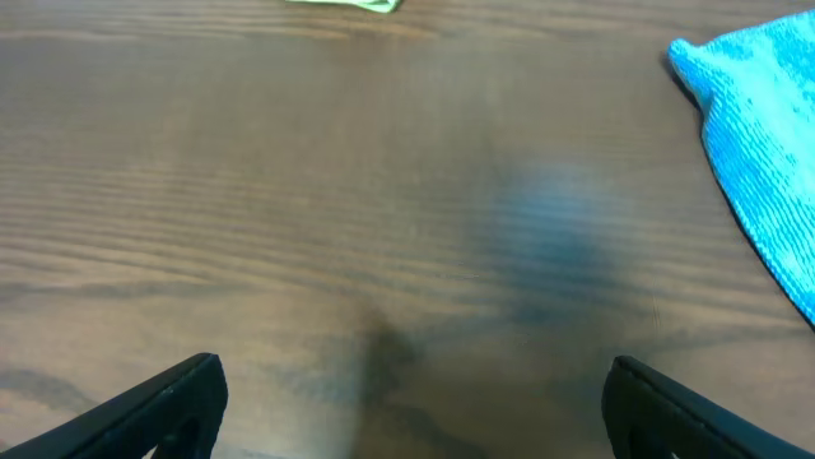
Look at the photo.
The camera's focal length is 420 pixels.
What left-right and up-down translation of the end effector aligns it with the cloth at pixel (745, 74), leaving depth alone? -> right by 17.7 centimetres and up by 5.1 centimetres
